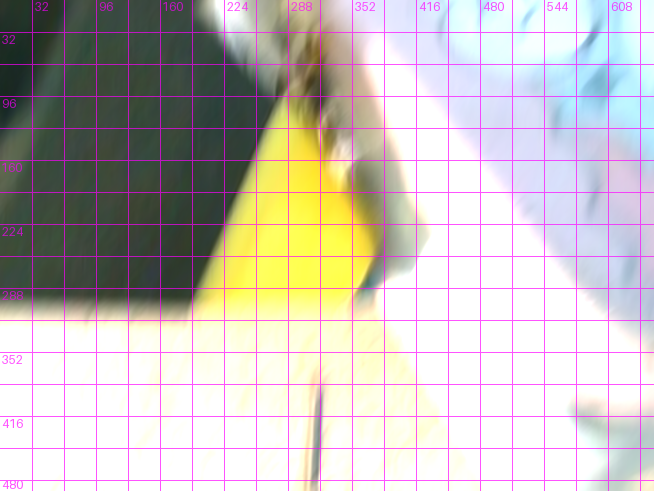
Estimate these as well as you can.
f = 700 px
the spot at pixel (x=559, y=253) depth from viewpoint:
3.1 inches
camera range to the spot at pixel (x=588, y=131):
3.4 inches
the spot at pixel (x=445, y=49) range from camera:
3.9 inches
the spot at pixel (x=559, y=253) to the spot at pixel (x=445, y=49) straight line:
1.4 inches
